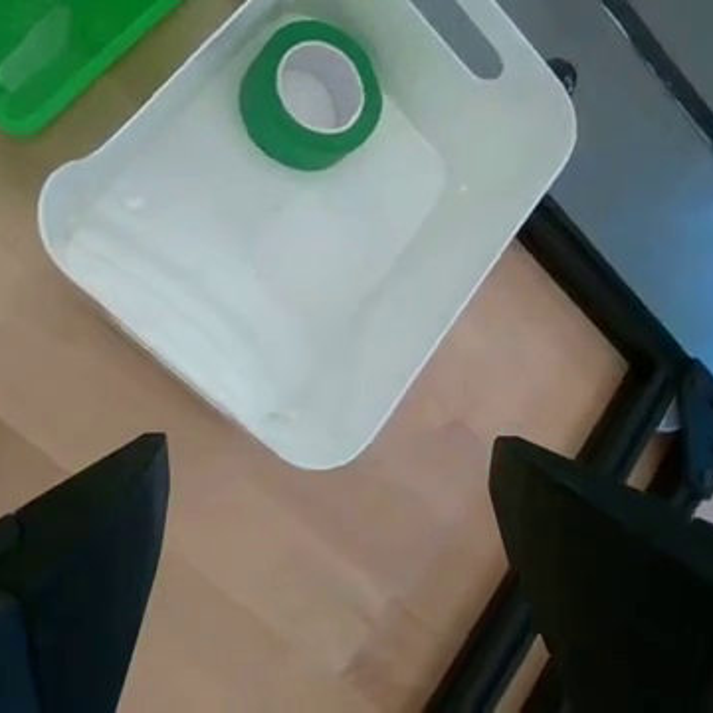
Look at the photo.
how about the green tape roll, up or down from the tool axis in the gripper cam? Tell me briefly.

In the picture, up.

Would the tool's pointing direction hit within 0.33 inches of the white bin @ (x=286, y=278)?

no

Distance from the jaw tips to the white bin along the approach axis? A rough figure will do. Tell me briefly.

8 inches more.

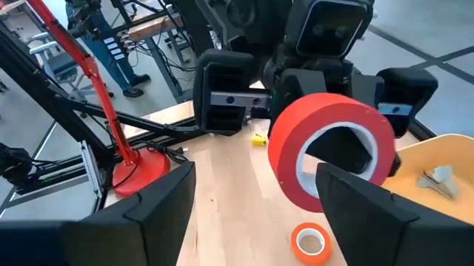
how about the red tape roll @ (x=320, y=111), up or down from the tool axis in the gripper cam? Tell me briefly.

In the picture, up.

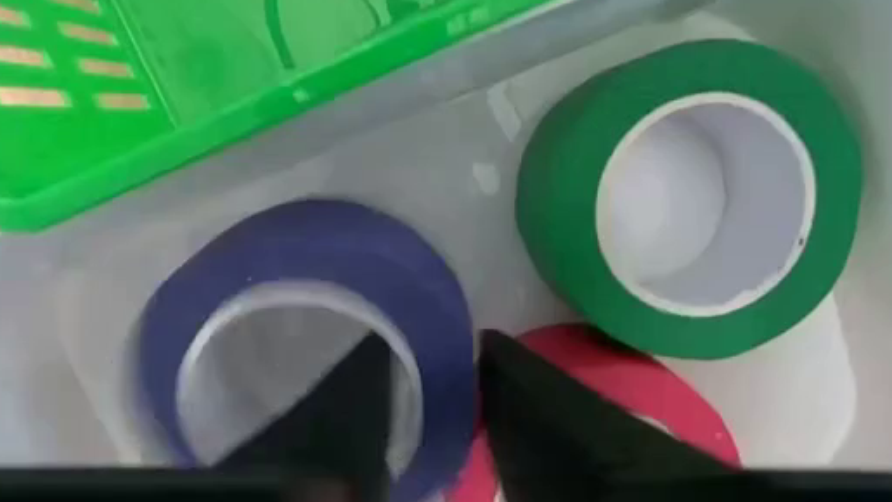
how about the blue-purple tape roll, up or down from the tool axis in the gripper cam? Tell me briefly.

In the picture, up.

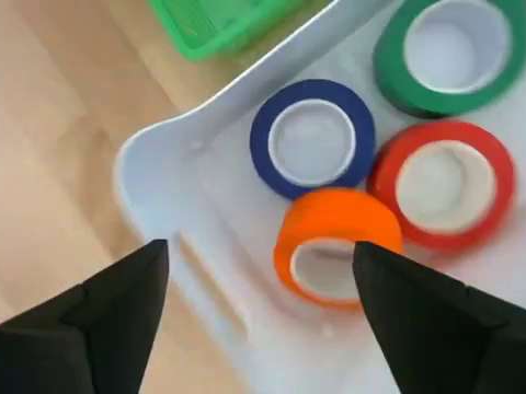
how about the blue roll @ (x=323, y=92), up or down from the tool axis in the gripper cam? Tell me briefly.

In the picture, up.

